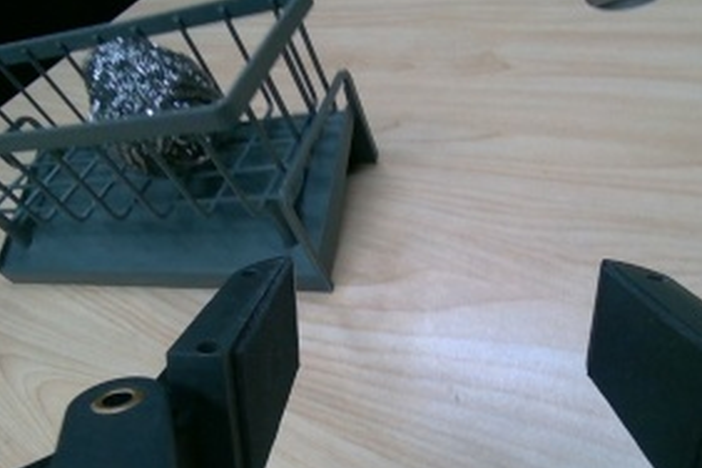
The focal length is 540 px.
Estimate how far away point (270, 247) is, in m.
0.26
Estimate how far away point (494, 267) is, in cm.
24.0
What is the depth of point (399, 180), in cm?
29.3
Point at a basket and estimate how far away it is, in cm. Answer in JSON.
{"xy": [68, 215], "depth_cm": 31.8}
